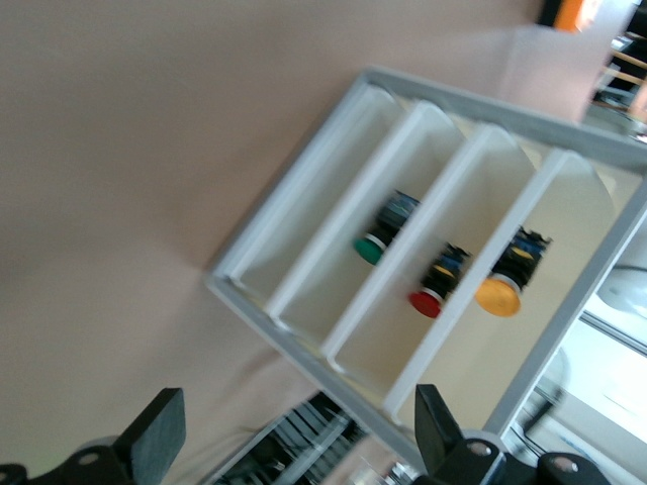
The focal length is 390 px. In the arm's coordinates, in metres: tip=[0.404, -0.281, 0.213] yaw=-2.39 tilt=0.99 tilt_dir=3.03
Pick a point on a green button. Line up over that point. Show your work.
Green button: at (369, 250)
Going straight down, the gripper lands at: (90, 180)
Error right in the image: about 0.185 m
Error up in the image: about -0.123 m
Image right, in the arm's axes = (cos(yaw), sin(yaw)) = (cos(-2.39), sin(-2.39)) = (-0.731, -0.683)
Image up, in the arm's axes = (-sin(yaw), cos(yaw)) = (0.683, -0.731)
Move = error right * image right + error up * image up = 0.185 * (-0.731, -0.683) + (-0.123) * (0.683, -0.731) = (-0.219, -0.036) m
New position = tip + move = (0.404, -0.281) + (-0.219, -0.036) = (0.185, -0.317) m
Length of the move = sqrt((-0.219)^2 + (-0.036)^2) = 0.222 m
Already lined up (within 0.02 m)? 0.222 >= 0.02, so no
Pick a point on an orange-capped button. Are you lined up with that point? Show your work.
Orange-capped button: at (500, 295)
Going straight down, the gripper lands at: (90, 180)
Error right in the image: about 0.187 m
Error up in the image: about -0.084 m
Image right, in the arm's axes = (cos(yaw), sin(yaw)) = (cos(-2.39), sin(-2.39)) = (-0.731, -0.683)
Image up, in the arm's axes = (-sin(yaw), cos(yaw)) = (0.683, -0.731)
Move = error right * image right + error up * image up = 0.187 * (-0.731, -0.683) + (-0.084) * (0.683, -0.731) = (-0.194, -0.066) m
New position = tip + move = (0.404, -0.281) + (-0.194, -0.066) = (0.210, -0.347) m
Length of the move = sqrt((-0.194)^2 + (-0.066)^2) = 0.205 m
Lined up (within 0.02 m)? 0.205 >= 0.02, so no
